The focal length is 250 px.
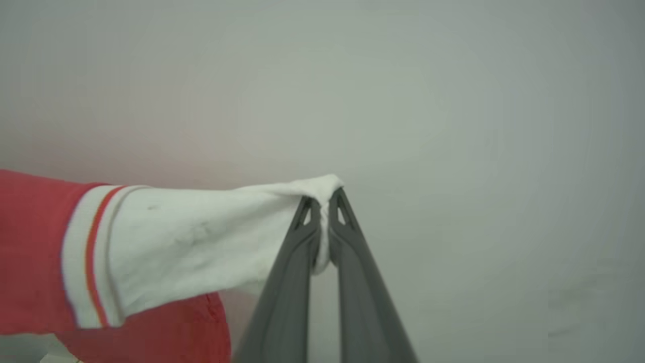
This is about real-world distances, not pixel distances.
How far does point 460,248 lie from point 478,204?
0.202 feet

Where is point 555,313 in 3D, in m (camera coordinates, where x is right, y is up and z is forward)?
(0.341, -0.198, 0.338)

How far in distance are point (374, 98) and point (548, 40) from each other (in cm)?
15.9

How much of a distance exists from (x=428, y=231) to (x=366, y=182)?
0.326ft

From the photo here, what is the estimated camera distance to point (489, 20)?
0.202m

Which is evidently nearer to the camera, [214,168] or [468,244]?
[214,168]

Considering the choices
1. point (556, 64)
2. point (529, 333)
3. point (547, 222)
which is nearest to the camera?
point (556, 64)

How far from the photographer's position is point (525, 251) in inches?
11.61

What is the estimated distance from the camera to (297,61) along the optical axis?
219 mm

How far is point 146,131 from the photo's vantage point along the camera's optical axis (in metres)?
0.247

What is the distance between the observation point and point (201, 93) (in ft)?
0.760

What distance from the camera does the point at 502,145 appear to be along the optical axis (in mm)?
243

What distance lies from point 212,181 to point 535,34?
1.110 feet

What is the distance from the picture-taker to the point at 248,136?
0.810 feet

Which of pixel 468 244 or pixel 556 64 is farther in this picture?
pixel 468 244

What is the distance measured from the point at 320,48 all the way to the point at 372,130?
88mm

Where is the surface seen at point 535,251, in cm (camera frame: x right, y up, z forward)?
(26.7, -9.0, 29.4)

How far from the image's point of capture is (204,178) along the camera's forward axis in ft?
0.875

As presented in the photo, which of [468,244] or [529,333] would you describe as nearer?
[468,244]

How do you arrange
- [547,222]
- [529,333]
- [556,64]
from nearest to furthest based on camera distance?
[556,64] → [547,222] → [529,333]

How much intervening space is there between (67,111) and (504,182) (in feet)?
1.522

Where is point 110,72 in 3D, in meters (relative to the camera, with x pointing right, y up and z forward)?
(-0.201, 0.101, 0.226)

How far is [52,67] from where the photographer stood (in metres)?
0.224
